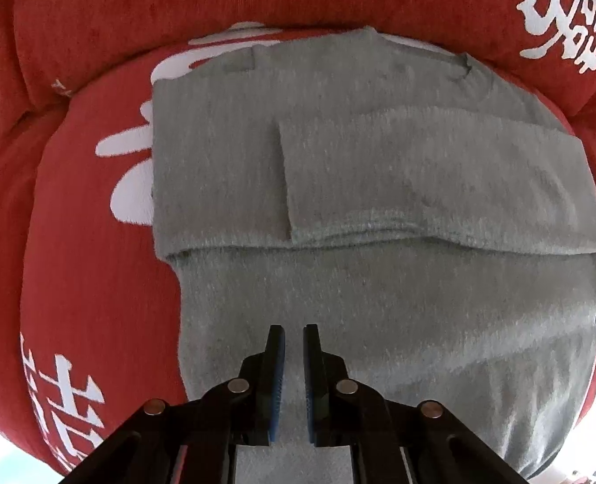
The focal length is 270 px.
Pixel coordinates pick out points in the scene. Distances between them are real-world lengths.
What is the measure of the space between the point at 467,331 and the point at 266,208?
0.151 metres

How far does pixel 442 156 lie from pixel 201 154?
6.40 inches

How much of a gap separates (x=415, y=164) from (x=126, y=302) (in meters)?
0.212

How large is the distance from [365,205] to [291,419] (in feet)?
0.434

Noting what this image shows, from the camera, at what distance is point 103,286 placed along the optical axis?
156 mm

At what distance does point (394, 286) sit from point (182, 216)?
13.3 cm

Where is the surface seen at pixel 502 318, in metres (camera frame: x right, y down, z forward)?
(0.147, 0.051, 0.147)

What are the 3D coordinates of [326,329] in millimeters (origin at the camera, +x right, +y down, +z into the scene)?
(16, 49, 146)

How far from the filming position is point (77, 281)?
15.8cm

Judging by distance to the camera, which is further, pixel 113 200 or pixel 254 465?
pixel 113 200

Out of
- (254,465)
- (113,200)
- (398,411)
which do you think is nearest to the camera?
(398,411)

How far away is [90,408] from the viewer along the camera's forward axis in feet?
0.451

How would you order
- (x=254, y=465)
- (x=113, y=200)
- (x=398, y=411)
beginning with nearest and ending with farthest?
(x=398, y=411), (x=254, y=465), (x=113, y=200)

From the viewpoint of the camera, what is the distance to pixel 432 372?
14.0 cm

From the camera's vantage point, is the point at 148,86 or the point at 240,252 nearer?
the point at 240,252

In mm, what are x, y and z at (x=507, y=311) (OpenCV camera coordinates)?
(153, 47, 149)

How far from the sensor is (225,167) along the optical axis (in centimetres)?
16.3

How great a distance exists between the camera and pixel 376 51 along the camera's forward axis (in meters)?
0.200

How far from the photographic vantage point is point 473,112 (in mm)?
176

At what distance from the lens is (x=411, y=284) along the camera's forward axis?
0.154 m

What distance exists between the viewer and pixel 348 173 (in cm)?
15.5

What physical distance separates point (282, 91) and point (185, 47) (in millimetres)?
142

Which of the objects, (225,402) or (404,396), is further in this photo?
(404,396)
